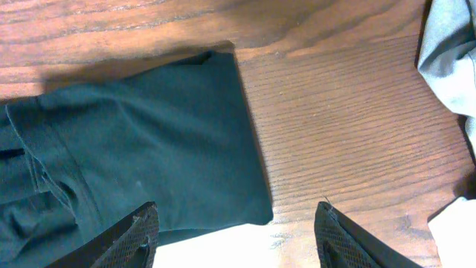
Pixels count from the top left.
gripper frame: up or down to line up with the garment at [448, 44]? For pointing at the garment at [448, 44], the required vertical shift in the gripper frame is up.
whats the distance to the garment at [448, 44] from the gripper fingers It's 24.4 cm.
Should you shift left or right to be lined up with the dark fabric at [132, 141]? My answer: left.
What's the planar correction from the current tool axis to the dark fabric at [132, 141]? Move the gripper 9.4 cm left and 2.7 cm down.
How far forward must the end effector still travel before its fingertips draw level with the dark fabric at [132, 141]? Estimated 12.4 cm.
